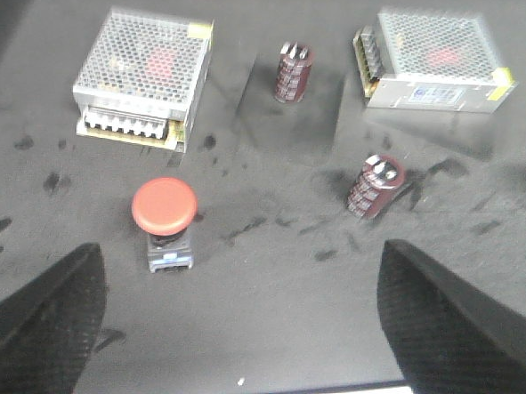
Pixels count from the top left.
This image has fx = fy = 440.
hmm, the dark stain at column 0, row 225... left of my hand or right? left
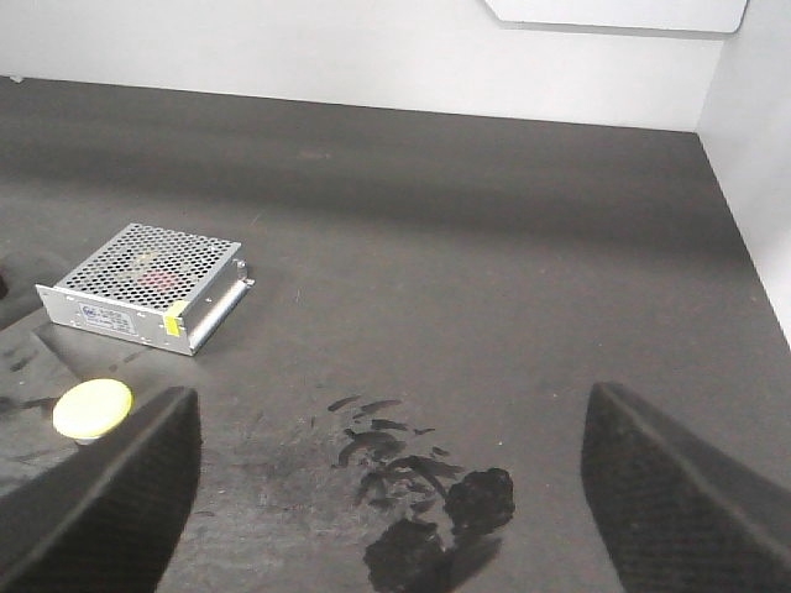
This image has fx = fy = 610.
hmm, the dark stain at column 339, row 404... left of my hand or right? left
